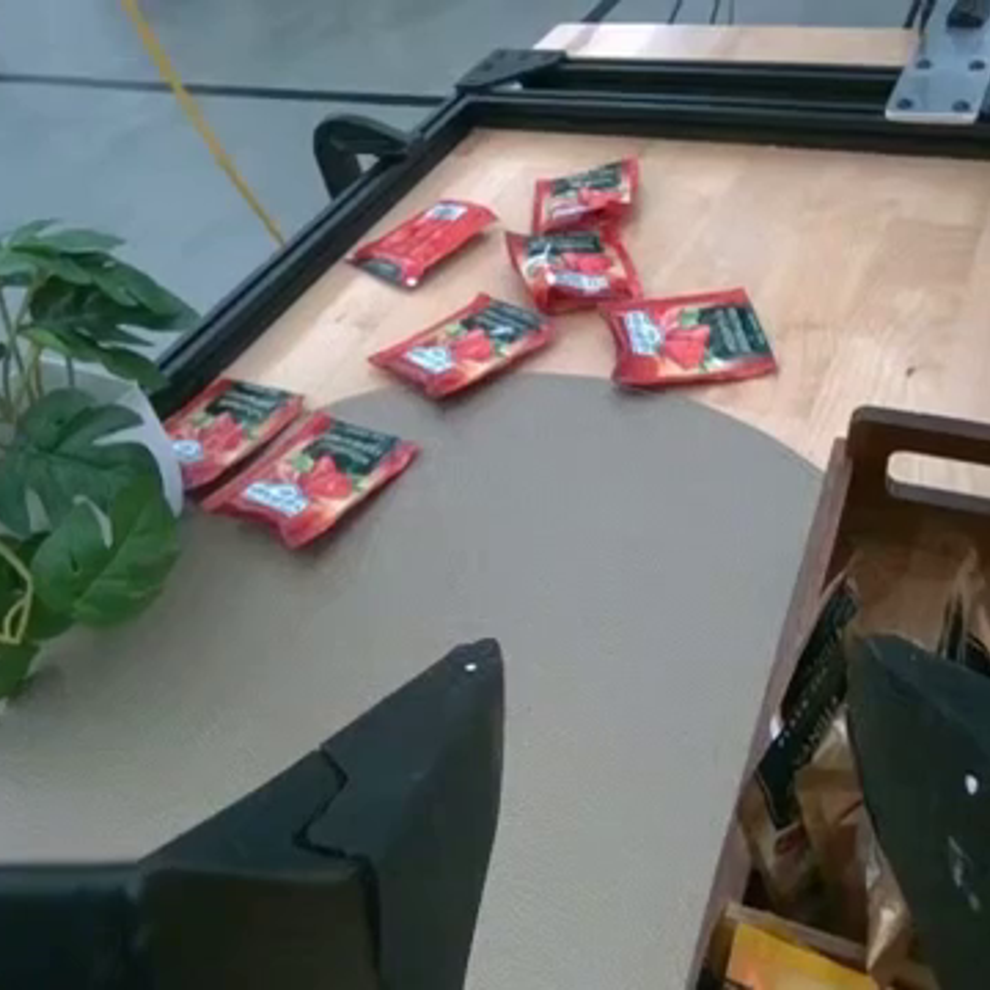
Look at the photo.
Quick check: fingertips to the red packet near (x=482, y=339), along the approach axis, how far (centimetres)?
About 34.9 centimeters.
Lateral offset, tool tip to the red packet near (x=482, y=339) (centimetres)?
Left by 6.2 centimeters.
